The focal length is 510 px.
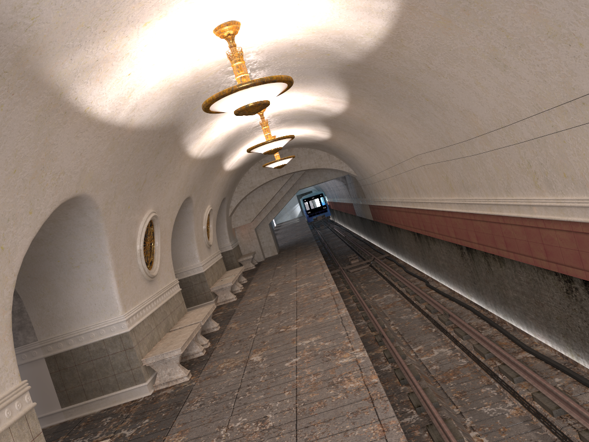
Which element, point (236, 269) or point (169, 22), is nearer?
point (169, 22)

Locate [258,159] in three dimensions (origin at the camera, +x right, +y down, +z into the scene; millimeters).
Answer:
(-1332, -2299, 19050)

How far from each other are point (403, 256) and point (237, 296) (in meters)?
6.00

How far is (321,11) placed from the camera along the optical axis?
211 inches

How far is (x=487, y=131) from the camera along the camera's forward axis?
21.2ft

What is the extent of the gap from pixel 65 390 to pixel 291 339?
3.37 m

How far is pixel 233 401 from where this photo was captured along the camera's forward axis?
20.0 feet

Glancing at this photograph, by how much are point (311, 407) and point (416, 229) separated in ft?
28.7

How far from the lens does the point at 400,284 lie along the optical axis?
538 inches

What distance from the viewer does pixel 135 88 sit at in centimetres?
558

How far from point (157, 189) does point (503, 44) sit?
244 inches

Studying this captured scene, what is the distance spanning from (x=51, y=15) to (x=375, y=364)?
23.5 ft

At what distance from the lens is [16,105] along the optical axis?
3943mm

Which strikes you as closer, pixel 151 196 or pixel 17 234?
pixel 17 234

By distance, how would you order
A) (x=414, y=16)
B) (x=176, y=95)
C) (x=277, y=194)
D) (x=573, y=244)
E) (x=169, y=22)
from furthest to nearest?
1. (x=277, y=194)
2. (x=176, y=95)
3. (x=573, y=244)
4. (x=414, y=16)
5. (x=169, y=22)

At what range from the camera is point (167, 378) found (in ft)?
24.8

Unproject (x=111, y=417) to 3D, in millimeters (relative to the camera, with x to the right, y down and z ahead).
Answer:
(-2476, 2656, 6948)

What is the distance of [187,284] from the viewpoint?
44.0 feet

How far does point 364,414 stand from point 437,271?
8617mm

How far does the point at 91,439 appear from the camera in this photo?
6325 mm

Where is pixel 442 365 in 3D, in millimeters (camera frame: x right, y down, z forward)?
(2342, 2287, 8148)

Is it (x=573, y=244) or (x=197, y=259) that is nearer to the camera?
(x=573, y=244)

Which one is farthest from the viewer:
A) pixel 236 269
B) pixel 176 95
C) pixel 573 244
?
pixel 236 269
